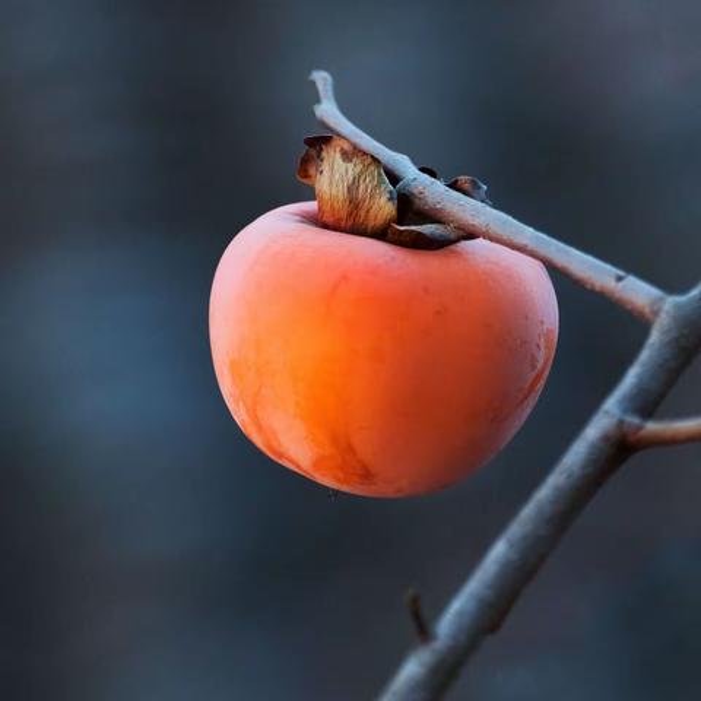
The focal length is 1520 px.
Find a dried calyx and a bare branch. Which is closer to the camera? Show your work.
Dried calyx: at (373, 196), depth ≈ 31.5 cm
Bare branch: at (488, 216), depth ≈ 27.6 cm
Compare the depths: 27.6 < 31.5
Closer: bare branch
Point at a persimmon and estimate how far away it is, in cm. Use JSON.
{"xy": [377, 336], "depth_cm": 29.7}
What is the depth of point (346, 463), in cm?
31.6
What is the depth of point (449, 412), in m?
0.30
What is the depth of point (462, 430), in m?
0.31
